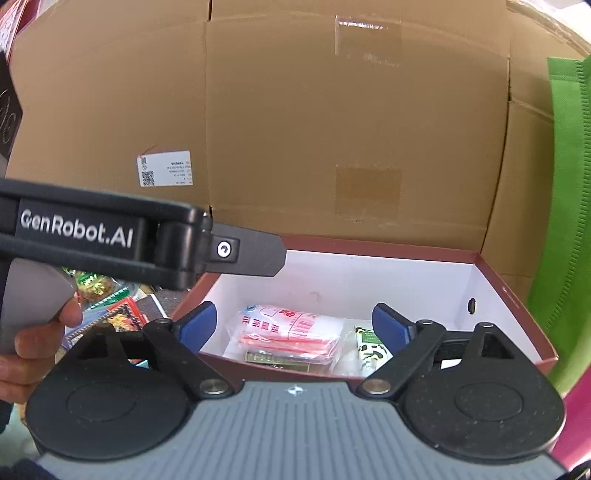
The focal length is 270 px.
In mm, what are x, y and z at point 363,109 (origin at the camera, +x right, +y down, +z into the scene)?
(64, -130, 238)

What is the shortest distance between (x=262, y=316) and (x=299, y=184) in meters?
0.137

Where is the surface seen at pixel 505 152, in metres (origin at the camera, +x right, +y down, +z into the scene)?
(0.234, -0.103, 0.232)

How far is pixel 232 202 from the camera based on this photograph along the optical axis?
29.4 cm

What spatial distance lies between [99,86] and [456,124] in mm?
427

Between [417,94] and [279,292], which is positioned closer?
[417,94]

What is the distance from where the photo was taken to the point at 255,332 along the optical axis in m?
0.243

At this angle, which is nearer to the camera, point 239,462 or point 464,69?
point 239,462

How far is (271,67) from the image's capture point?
227 mm

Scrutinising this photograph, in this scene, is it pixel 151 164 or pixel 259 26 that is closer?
pixel 259 26

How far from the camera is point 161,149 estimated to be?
273 millimetres

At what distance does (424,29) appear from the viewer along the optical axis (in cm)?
19.0

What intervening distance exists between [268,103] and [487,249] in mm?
303

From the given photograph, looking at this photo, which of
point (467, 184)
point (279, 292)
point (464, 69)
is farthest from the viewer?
point (279, 292)

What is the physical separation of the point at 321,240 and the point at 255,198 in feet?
0.280

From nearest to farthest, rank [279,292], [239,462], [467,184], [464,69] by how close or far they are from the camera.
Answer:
1. [239,462]
2. [464,69]
3. [467,184]
4. [279,292]

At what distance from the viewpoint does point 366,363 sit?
0.826 ft

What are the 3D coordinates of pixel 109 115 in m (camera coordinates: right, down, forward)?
(-0.236, -0.162, 0.259)

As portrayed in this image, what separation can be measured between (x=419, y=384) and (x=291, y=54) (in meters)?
0.274

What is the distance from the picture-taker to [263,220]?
0.299 metres

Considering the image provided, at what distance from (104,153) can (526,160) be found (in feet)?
1.721

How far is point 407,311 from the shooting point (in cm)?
31.4

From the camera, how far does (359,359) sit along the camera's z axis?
263 mm
